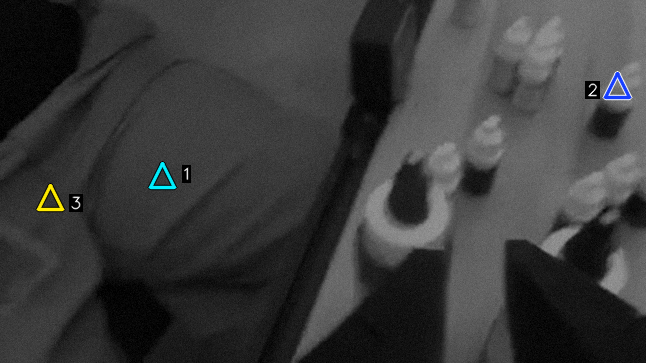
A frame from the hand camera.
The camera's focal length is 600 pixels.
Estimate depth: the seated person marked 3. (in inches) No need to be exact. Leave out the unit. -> 22
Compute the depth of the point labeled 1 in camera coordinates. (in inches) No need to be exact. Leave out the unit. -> 22
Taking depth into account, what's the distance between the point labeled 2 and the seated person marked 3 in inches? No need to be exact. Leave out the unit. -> 18
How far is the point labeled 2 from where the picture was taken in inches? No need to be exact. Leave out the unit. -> 12
